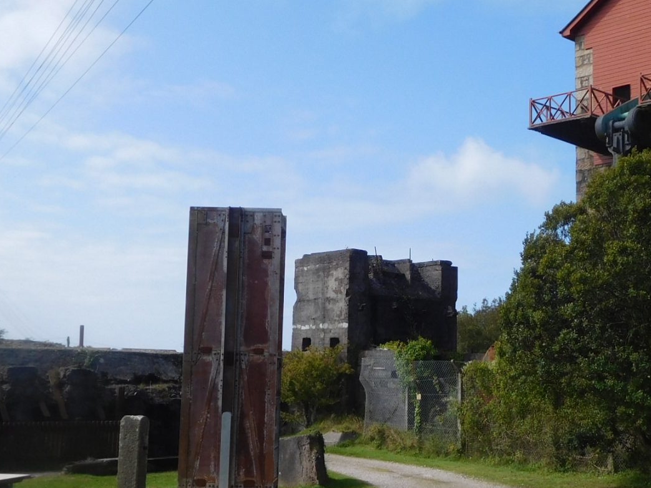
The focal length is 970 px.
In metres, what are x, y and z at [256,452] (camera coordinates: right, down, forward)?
(-1.00, 3.04, 14.31)

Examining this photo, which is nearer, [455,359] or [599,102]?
[599,102]

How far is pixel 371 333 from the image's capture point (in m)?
41.8

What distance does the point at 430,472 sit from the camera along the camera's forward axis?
2096cm

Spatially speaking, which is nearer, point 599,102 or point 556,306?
point 556,306

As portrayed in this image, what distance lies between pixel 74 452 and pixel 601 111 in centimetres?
1627

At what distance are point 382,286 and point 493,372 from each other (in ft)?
65.9

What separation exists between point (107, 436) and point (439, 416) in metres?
9.52

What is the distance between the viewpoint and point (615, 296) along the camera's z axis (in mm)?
16135

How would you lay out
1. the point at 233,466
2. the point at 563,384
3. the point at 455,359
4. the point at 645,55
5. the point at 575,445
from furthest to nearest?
1. the point at 455,359
2. the point at 645,55
3. the point at 575,445
4. the point at 563,384
5. the point at 233,466

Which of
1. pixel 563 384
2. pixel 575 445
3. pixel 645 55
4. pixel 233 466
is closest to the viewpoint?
pixel 233 466

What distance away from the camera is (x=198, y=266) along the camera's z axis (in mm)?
14659

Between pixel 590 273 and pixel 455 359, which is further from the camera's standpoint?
pixel 455 359

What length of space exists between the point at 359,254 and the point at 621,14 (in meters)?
17.6

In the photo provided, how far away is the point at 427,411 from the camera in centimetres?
2689

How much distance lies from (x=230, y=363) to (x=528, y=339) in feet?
19.8

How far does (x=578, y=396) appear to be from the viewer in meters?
16.9

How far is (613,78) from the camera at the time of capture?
2707 cm

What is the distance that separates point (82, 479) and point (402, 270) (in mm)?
29247

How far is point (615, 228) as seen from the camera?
16.5 meters

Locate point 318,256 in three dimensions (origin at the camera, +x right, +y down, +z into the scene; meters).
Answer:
(-0.30, 0.54, 43.13)

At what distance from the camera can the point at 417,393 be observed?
27.4 meters

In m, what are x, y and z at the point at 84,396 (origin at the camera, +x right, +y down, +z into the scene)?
(-5.15, 3.29, 21.42)
